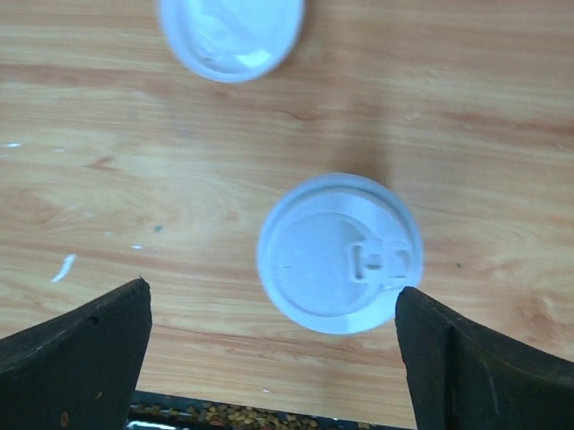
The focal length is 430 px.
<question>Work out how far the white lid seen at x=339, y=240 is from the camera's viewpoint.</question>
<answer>8.8 inches</answer>
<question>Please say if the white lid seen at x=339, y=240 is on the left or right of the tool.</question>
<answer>Right</answer>
